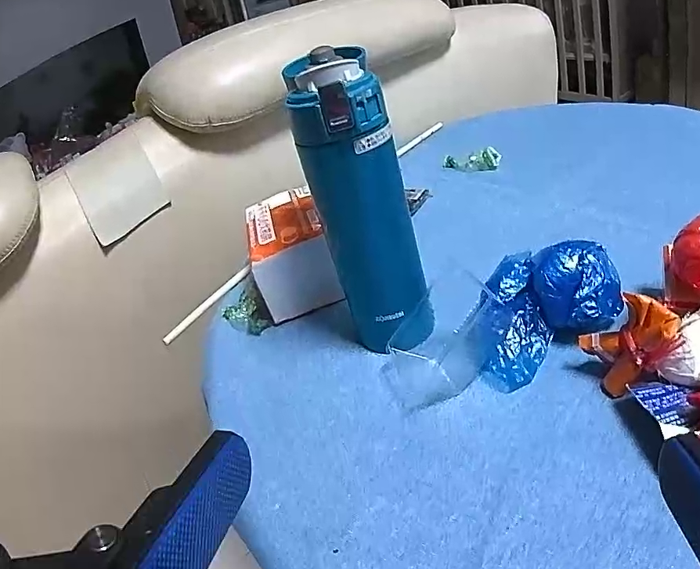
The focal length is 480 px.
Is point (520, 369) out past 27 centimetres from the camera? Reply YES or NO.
YES

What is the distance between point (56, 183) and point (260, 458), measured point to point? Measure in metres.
around 0.555 metres

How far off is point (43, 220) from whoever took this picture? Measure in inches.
around 24.0 inches

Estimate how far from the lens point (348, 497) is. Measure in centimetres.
around 30.5 centimetres

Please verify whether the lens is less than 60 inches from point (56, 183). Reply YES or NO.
YES

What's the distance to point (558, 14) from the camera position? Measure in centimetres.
around 190.4 centimetres

